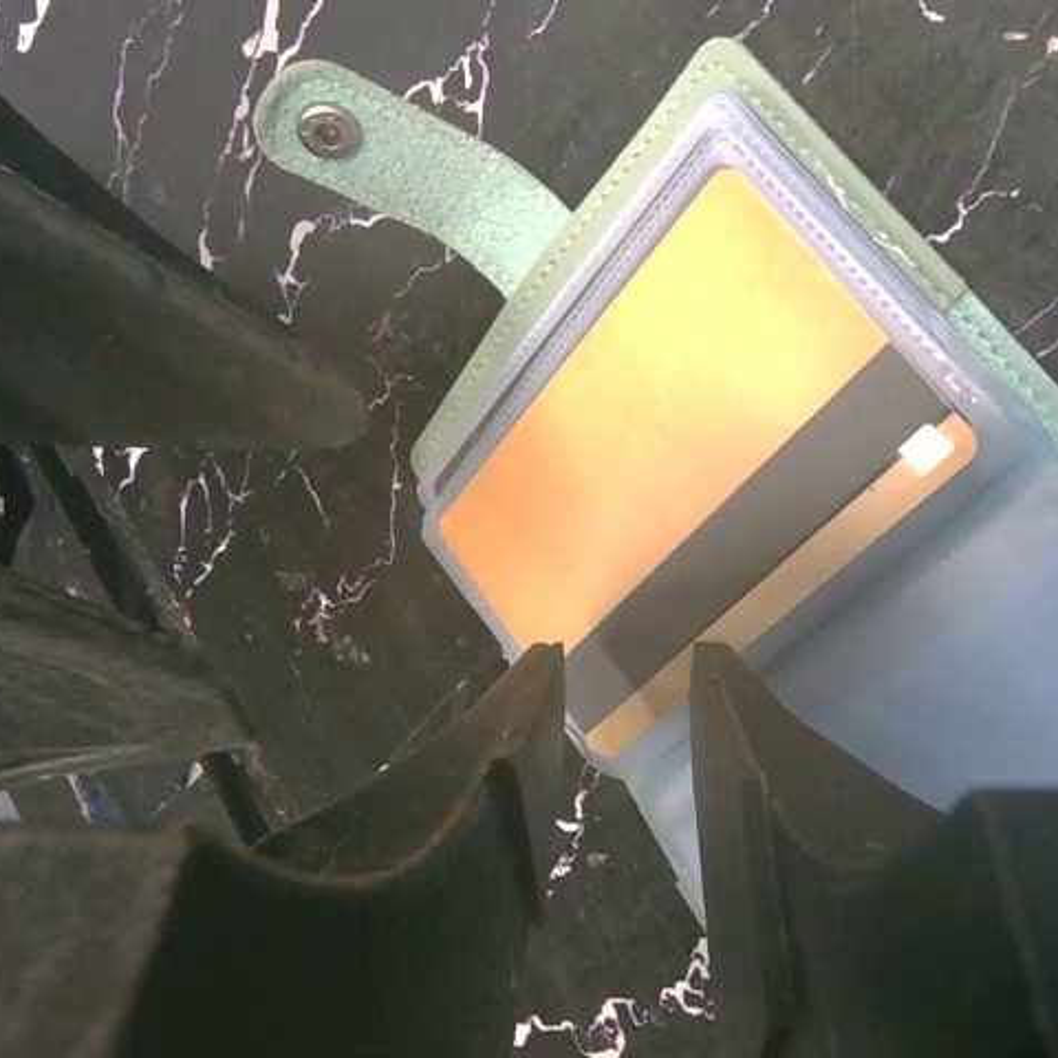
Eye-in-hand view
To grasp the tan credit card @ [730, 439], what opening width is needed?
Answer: Looks like 5.4 centimeters.
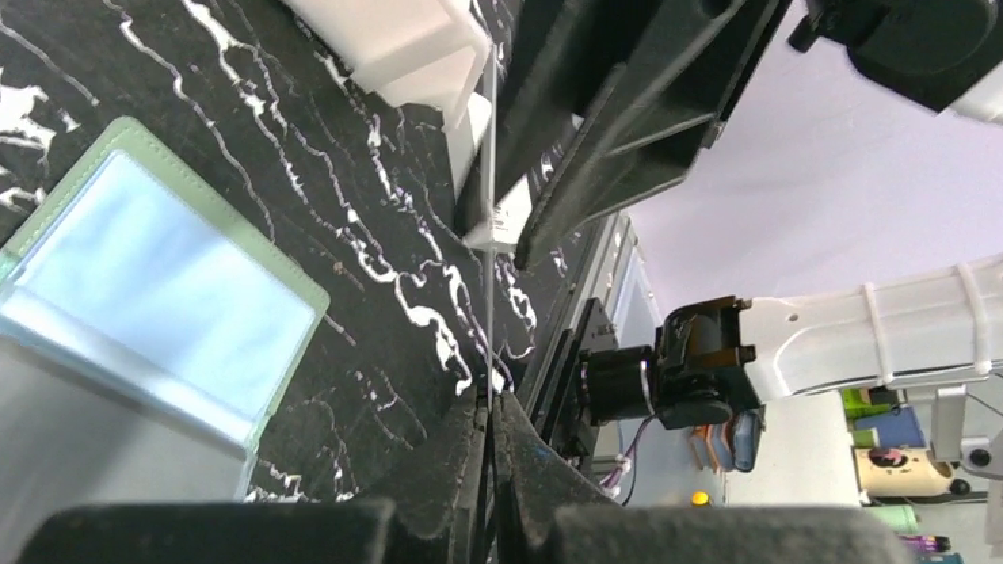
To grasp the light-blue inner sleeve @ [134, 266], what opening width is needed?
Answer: Looks like 5.2 centimeters.
